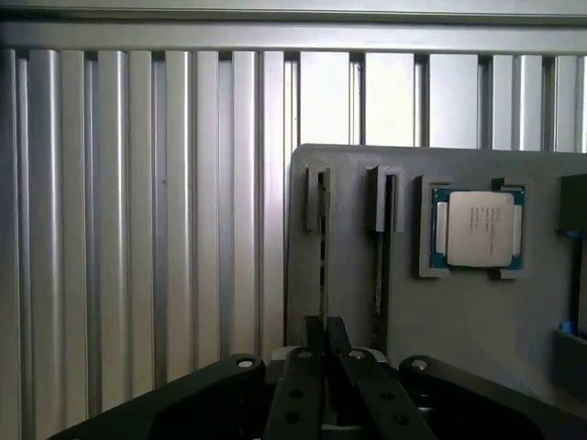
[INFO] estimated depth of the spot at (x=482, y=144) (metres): 0.224
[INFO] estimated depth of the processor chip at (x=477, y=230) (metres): 0.199
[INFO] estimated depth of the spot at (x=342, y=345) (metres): 0.119
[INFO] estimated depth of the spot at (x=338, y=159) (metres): 0.212
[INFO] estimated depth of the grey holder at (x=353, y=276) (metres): 0.212
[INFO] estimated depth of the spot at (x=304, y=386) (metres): 0.089
